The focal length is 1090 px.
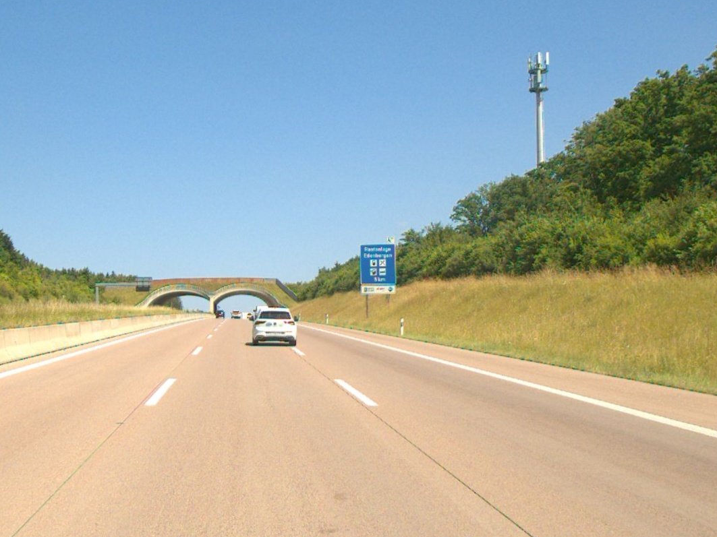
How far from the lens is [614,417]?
1578cm

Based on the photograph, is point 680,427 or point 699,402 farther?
point 699,402

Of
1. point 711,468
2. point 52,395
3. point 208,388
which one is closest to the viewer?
point 711,468

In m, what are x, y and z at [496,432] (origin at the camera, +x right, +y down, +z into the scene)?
(1.68, 1.93, 13.56)

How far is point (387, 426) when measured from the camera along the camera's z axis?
1397 cm

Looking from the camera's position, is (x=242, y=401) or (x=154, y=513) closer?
(x=154, y=513)

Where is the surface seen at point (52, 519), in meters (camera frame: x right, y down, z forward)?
(-2.18, 1.70, 7.56)

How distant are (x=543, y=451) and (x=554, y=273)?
51369 mm

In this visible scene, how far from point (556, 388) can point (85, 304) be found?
29719mm

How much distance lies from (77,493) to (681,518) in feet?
15.2

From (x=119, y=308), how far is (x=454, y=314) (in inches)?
862

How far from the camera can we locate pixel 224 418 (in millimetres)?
14678

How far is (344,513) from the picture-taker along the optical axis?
8.02 meters

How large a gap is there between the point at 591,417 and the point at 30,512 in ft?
31.9

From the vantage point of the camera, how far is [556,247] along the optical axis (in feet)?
232

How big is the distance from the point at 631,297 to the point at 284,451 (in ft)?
110

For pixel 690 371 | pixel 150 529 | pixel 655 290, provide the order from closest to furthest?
1. pixel 150 529
2. pixel 690 371
3. pixel 655 290

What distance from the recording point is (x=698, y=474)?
1039 cm

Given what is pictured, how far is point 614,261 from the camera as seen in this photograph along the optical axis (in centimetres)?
5869

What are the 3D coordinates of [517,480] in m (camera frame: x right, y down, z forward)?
(1.41, 1.81, 9.84)

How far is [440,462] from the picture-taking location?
10790 millimetres

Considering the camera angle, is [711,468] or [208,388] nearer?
[711,468]

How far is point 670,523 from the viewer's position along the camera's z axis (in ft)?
26.1
